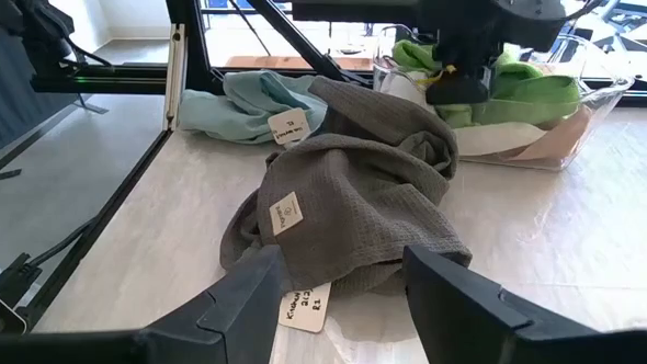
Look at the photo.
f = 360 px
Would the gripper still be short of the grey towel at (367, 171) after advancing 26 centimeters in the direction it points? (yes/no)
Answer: no
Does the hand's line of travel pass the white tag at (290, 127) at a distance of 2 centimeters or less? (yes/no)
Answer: no
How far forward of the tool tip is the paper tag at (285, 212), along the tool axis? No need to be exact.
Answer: 17 centimeters
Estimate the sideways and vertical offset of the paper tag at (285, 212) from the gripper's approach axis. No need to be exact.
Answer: 3 centimeters left, then 6 centimeters down
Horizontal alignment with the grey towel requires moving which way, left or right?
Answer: right
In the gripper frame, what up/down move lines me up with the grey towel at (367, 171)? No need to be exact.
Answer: 3 centimeters down
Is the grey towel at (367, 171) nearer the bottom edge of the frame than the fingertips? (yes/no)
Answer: no
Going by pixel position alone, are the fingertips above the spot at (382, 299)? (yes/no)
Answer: yes
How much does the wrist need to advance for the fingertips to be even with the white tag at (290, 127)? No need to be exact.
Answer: 32 centimeters
